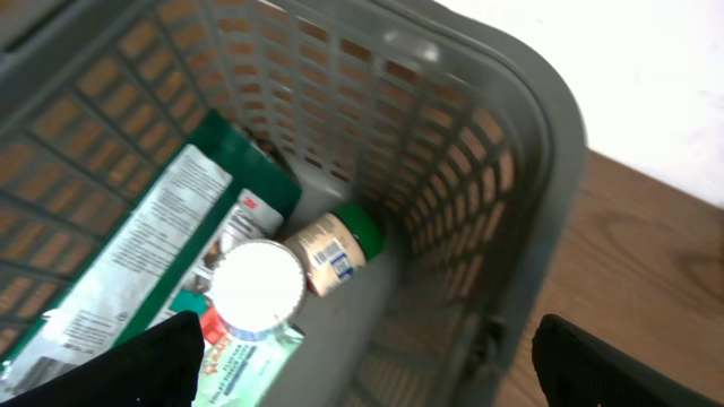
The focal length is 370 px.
> Give me the depth of the surface at (248, 317). Round it.
30 centimetres.
> From where this photo was taken, how far away is the surface at (52, 76)? Round it.
21 centimetres.
> Need depth of the surface at (464, 189) from the camera. Round it.
29 centimetres.
> Which object has the greater depth, the surface at (453, 251) or the surface at (75, 381)?
The surface at (453, 251).
> Tell me if the surface at (550, 165) is beyond 33 centimetres from the camera.
Nope.
> Tell me the distance from the viewpoint to the surface at (78, 248). Round it.
28 centimetres.
> how far is it the surface at (52, 76) to the surface at (464, 189)
Round it.
28 centimetres.
